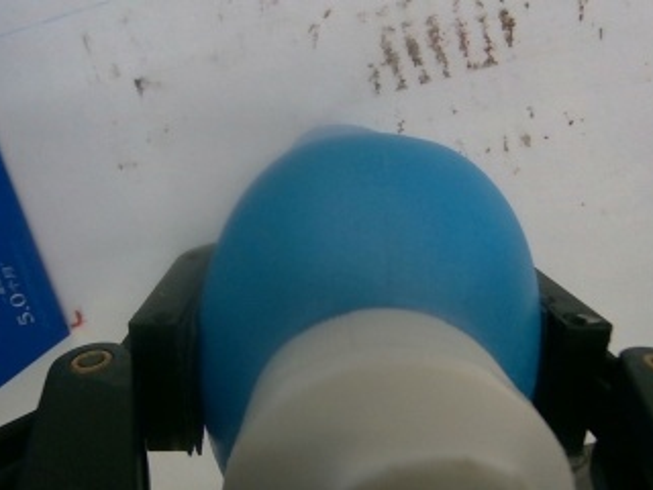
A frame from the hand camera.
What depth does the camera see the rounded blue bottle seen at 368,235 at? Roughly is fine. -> approx. 0.07 m
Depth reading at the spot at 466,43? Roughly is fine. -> approx. 0.22 m
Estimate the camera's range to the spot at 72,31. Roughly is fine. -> approx. 0.21 m
